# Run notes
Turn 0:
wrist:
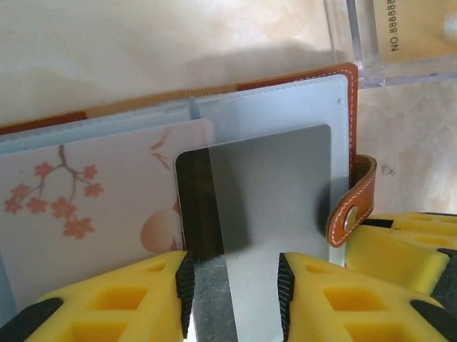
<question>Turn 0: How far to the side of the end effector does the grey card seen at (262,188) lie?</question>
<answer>Something like 0.8 centimetres right.</answer>
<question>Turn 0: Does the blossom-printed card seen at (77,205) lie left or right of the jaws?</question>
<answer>Confirmed: left.</answer>
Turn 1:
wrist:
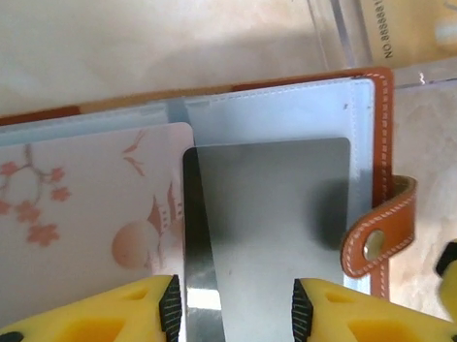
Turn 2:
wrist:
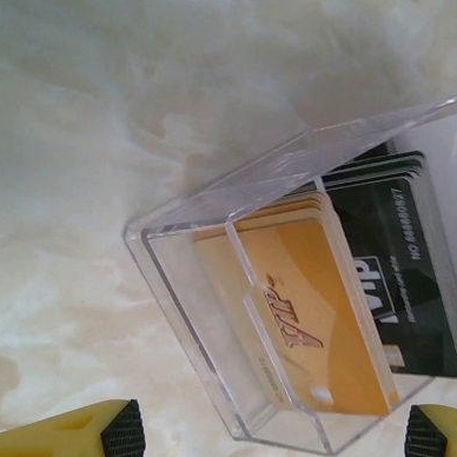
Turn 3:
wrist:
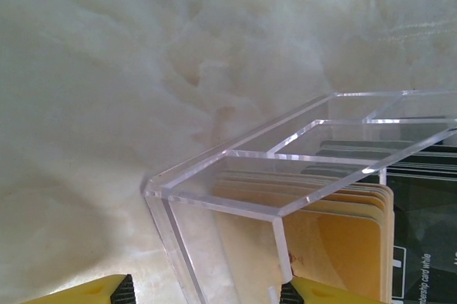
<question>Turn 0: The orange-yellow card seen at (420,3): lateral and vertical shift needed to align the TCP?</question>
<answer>Go 7.0 centimetres right and 7.0 centimetres up.</answer>
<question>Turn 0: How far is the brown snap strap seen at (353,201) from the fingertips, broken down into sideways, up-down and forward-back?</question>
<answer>You'd move 4.1 centimetres right, 0.7 centimetres up and 2.4 centimetres forward.</answer>
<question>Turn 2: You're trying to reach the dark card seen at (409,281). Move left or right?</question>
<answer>The dark card seen at (409,281)? right.</answer>
